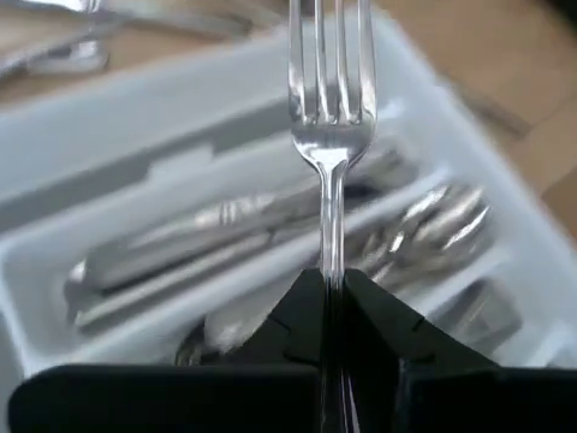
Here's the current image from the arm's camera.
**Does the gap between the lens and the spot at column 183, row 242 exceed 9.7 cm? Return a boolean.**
True

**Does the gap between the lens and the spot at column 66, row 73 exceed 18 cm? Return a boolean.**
True

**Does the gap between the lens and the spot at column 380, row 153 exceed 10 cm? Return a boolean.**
True

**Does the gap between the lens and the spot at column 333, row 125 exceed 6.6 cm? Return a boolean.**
True

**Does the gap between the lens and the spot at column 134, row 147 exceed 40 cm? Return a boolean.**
False

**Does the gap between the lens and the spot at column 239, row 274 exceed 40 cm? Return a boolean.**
False

